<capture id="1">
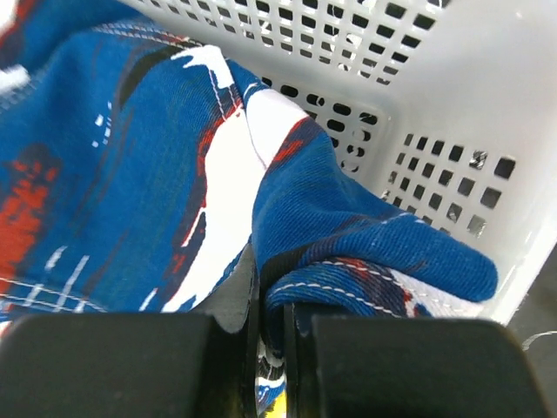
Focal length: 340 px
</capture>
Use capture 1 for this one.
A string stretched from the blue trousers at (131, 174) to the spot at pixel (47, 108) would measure 4.9 cm.
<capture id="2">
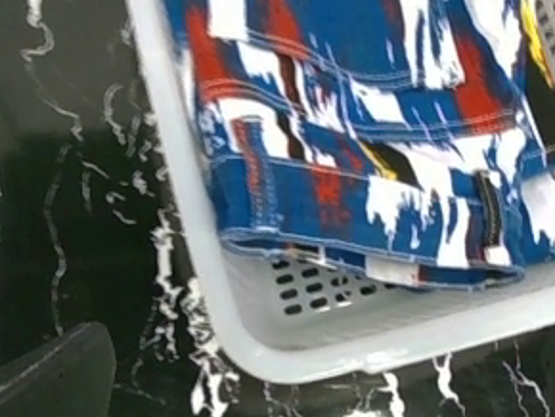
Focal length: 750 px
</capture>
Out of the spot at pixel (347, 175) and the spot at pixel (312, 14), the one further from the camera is the spot at pixel (312, 14).
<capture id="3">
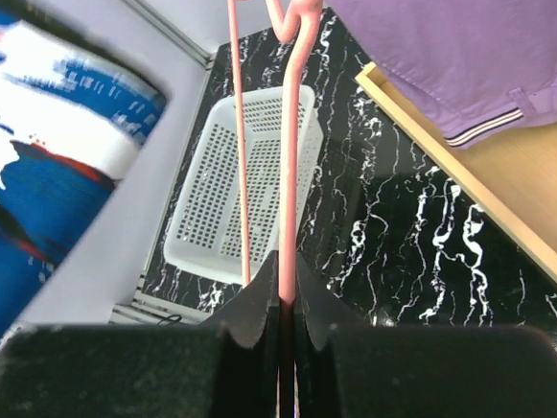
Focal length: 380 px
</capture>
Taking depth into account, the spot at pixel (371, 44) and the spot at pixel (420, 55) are 5.3 cm apart.
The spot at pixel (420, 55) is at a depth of 37.6 cm.
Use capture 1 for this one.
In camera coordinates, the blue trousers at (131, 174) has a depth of 17.9 cm.
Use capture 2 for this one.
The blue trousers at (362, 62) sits 44.5 cm from the camera.
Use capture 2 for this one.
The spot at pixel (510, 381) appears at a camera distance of 44.4 cm.
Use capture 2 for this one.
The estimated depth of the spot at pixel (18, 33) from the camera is 49.3 cm.
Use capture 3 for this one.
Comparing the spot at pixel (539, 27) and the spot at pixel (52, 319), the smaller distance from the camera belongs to the spot at pixel (539, 27).
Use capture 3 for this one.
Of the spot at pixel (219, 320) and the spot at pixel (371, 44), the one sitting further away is the spot at pixel (371, 44).
